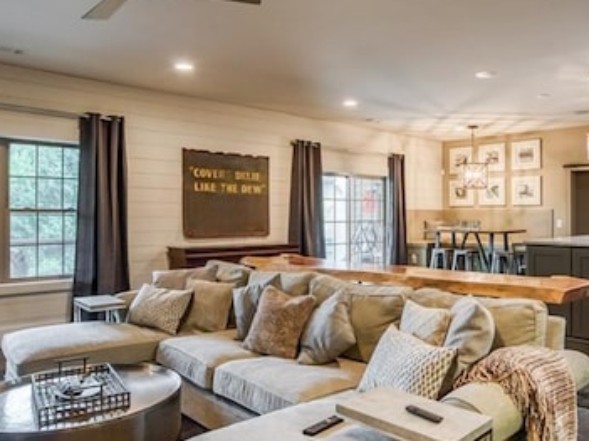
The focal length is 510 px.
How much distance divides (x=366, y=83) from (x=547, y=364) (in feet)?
13.8

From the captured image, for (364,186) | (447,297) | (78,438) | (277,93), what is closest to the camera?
(78,438)

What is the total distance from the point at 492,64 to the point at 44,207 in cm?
478

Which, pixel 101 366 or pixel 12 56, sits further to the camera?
pixel 12 56

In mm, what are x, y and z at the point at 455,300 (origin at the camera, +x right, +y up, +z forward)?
(831, -414, 2546)

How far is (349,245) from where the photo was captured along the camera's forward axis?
834 cm

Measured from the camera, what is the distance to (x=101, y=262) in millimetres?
5686

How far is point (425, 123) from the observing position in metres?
7.88

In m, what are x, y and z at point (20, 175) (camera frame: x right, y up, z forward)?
(-2.72, 0.45, 5.66)

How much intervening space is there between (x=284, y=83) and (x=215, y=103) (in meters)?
1.37

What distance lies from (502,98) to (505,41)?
2.14 meters

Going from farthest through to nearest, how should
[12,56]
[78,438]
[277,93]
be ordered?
[277,93] → [12,56] → [78,438]

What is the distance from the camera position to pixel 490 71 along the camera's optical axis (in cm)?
499

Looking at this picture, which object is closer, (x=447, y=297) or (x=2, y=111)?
(x=447, y=297)

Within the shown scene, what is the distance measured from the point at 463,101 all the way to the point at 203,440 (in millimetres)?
5602

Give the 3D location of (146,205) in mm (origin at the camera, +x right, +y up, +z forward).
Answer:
(-1648, 170, 6201)

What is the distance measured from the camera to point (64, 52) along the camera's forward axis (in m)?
4.96

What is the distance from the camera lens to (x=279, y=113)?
24.0 ft

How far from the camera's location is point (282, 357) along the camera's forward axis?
3.10 meters

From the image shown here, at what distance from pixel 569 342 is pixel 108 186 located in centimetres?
491

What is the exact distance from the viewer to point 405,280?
3317 mm

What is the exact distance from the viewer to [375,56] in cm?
468

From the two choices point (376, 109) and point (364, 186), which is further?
point (364, 186)
